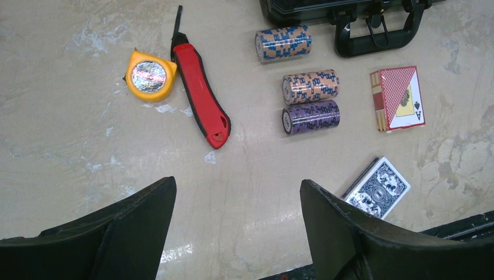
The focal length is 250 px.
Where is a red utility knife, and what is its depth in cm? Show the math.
Pixel: (210, 115)
Edges: (174, 28), (223, 144)
Size in the image = √((223 - 174)² + (144 - 28)²) = 126 px
Real size ≈ 16.8 cm
Distance = focal length × real size / size in the image = 250 × 16.8 / 126 = 33.3 cm
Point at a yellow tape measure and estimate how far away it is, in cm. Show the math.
Pixel: (151, 71)
Edges: (127, 70), (171, 86)
Size in the image = √((171 - 127)² + (86 - 70)²) = 47 px
Real size ≈ 5.6 cm
Distance = focal length × real size / size in the image = 250 × 5.6 / 47 = 29.8 cm
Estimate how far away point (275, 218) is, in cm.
35.4
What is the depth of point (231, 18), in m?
0.349
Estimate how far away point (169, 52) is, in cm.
33.4
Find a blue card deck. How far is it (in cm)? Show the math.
Pixel: (380, 188)
Edges: (360, 175), (395, 205)
Size in the image = √((395 - 360)² + (205 - 175)²) = 46 px
Real size ≈ 6.8 cm
Distance = focal length × real size / size in the image = 250 × 6.8 / 46 = 37.0 cm
